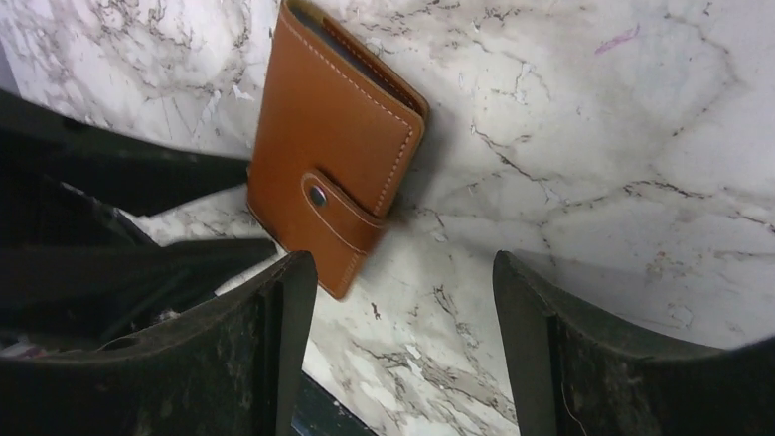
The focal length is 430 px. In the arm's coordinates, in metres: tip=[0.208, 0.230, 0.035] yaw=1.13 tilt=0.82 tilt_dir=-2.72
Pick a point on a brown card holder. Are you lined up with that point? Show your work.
Brown card holder: at (343, 113)
Where the gripper would land if it went straight down: (442, 237)
Gap right in the image ≈ -0.029 m
Gap up in the image ≈ 0.047 m
Image right, in the arm's axes = (cos(yaw), sin(yaw)) = (cos(1.13), sin(1.13)) = (0.427, 0.904)
Image up, in the arm's axes = (-sin(yaw), cos(yaw)) = (-0.904, 0.427)
Move = gap right * image right + gap up * image up = -0.029 * (0.427, 0.904) + 0.047 * (-0.904, 0.427) = (-0.055, -0.006) m
Target = tip + move = (0.208, 0.230) + (-0.055, -0.006) = (0.153, 0.224) m
Length of the move = sqrt((-0.055)^2 + (-0.006)^2) = 0.055 m
Lined up (within 0.02 m)? 0.055 >= 0.02, so no
